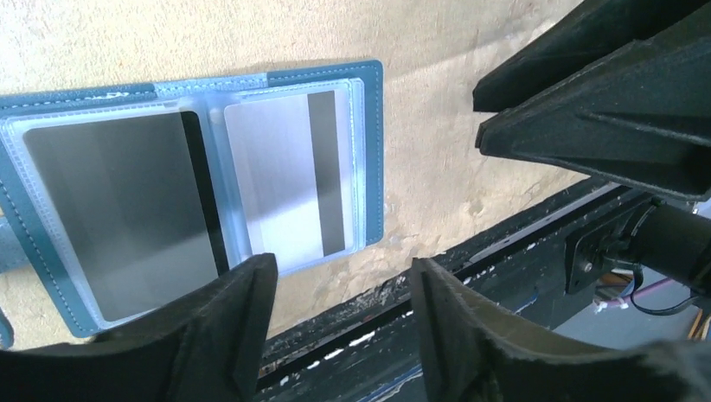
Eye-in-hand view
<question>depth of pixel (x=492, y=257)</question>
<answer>~29.1 cm</answer>
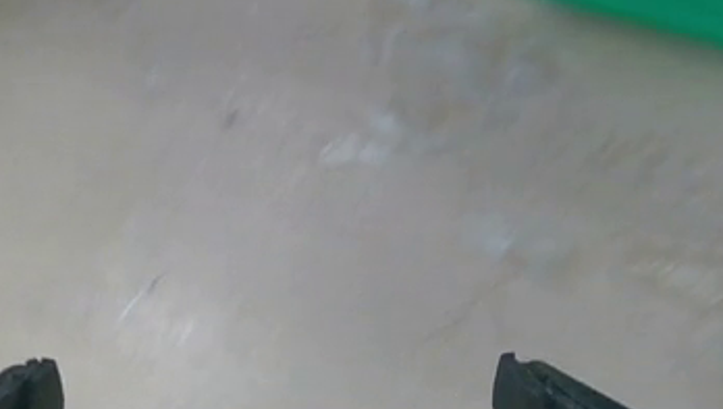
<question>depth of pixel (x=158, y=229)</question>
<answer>~43.7 cm</answer>
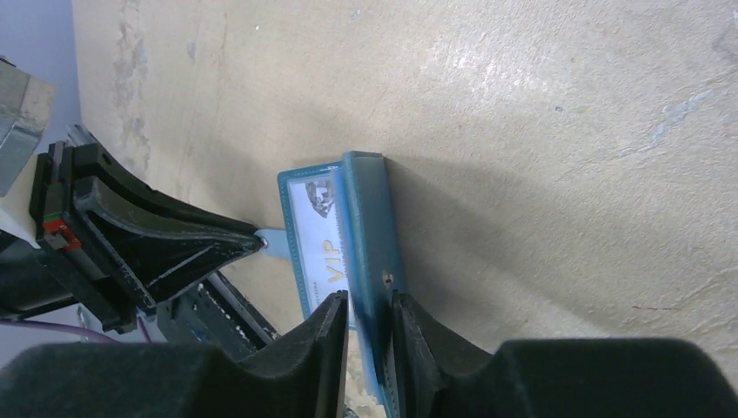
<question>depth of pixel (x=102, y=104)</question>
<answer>~49.2 cm</answer>
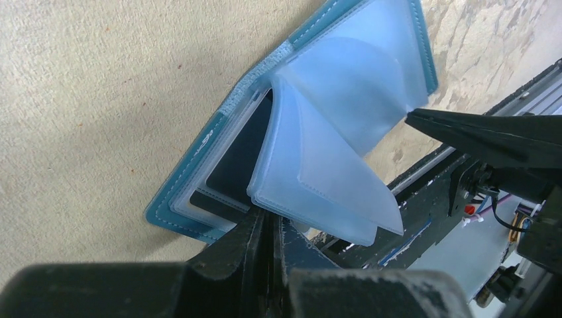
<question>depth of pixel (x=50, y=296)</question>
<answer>~3.0 cm</answer>
